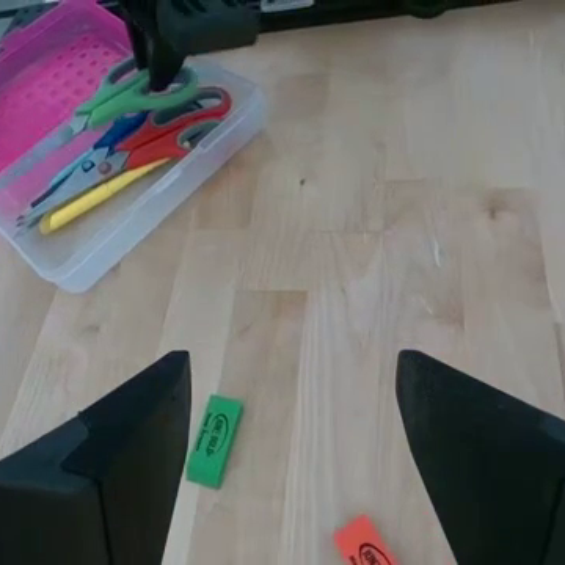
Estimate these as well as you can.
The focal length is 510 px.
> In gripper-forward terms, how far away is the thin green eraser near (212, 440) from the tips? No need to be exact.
6 in or so.
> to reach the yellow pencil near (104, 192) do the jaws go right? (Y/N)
N.
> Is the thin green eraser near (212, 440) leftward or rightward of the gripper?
Left, judging by the image.
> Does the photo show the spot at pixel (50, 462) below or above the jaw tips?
In the photo, the spot at pixel (50, 462) is below the jaw tips.
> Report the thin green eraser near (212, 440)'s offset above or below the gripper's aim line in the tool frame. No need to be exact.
Shift 5 in down.
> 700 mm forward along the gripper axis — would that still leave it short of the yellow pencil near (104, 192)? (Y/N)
N.
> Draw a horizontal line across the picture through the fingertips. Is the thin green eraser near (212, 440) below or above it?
In the picture, the thin green eraser near (212, 440) is below the fingertips.
